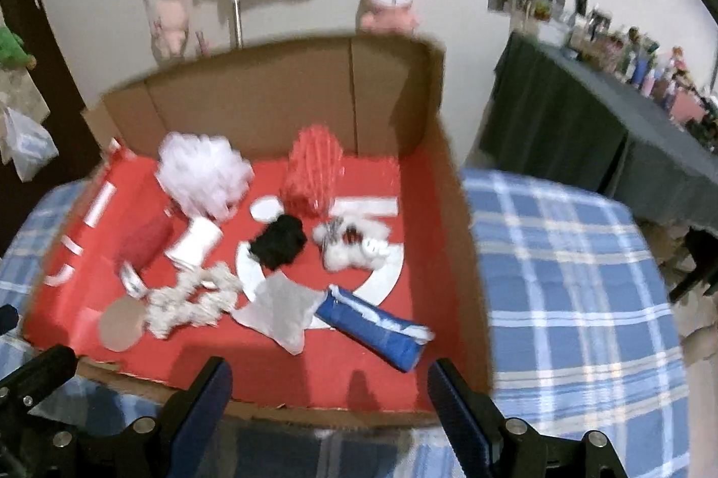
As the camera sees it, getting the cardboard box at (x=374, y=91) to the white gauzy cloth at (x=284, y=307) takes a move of 0.074 metres left, 0.193 metres down and 0.023 metres back.
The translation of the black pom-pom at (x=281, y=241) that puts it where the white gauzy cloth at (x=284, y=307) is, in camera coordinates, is 0.004 metres right, 0.049 metres down and 0.009 metres back.
